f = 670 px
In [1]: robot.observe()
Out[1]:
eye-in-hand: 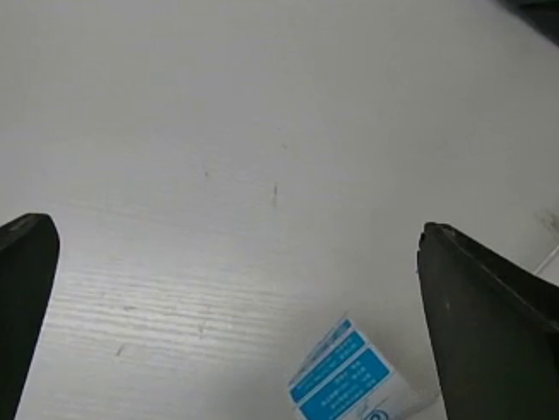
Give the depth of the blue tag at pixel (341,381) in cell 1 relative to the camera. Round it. 31 cm
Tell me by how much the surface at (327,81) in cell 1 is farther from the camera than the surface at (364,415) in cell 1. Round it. 12 cm
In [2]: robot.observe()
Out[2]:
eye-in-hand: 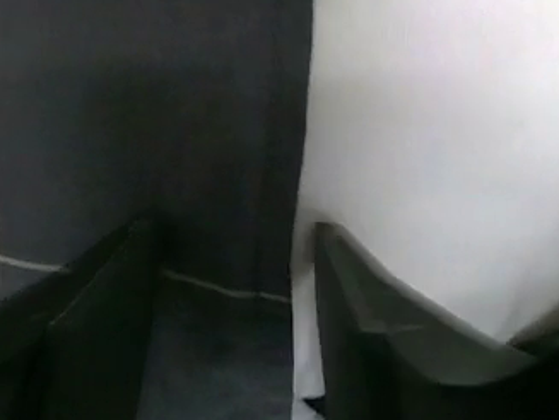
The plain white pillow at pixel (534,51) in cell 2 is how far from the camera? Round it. 13 cm
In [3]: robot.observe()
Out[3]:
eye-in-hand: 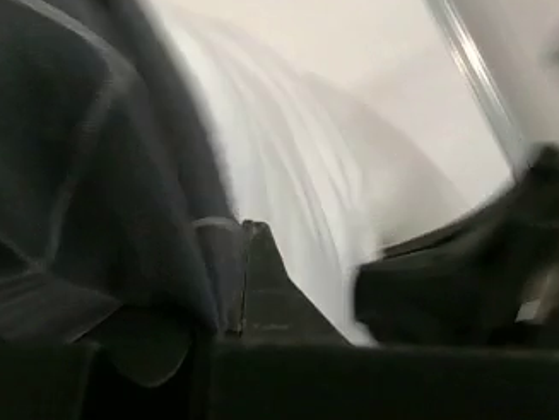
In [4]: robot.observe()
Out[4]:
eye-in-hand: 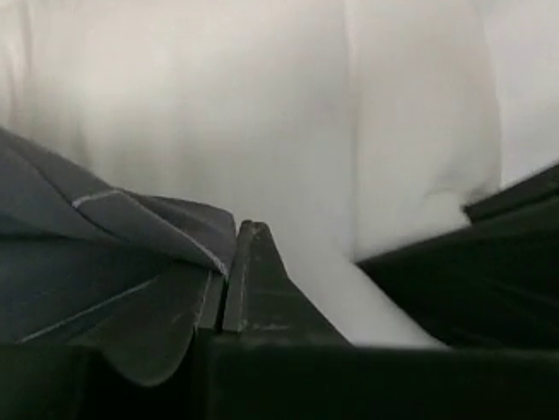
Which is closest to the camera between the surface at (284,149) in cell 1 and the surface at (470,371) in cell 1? The surface at (470,371) in cell 1
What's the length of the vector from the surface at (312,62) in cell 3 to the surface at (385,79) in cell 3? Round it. 8 cm
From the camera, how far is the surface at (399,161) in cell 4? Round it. 23 cm
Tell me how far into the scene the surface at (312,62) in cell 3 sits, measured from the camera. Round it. 57 cm
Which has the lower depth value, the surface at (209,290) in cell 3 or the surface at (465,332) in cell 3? The surface at (209,290) in cell 3
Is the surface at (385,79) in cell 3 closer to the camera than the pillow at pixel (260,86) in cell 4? No
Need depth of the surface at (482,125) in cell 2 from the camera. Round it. 14 cm
